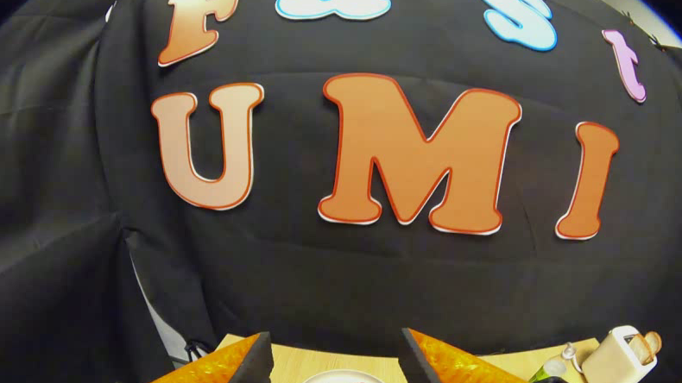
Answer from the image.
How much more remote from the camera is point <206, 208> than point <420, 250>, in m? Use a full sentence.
Relative to the camera, point <206, 208> is deeper than point <420, 250> by 0.085 m.

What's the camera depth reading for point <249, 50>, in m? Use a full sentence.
From the viewpoint of this photo, point <249, 50> is 0.498 m away.

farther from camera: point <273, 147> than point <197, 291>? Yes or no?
No.

